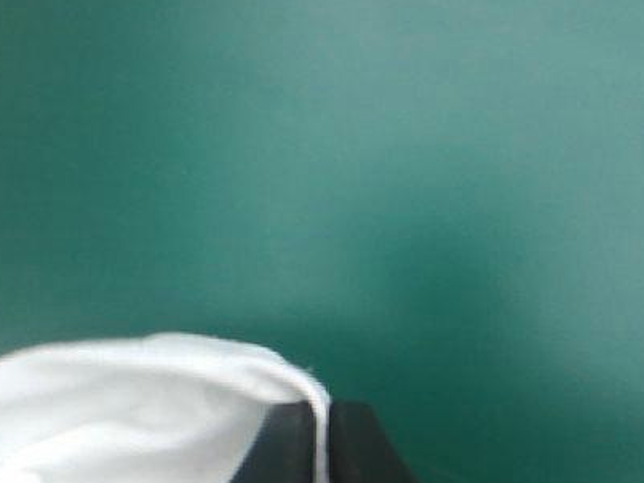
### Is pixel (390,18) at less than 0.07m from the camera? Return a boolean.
false

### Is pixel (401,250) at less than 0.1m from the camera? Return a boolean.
false

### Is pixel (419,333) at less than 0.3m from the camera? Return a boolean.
true

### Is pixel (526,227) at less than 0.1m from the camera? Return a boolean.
false

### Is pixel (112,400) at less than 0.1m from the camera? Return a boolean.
false

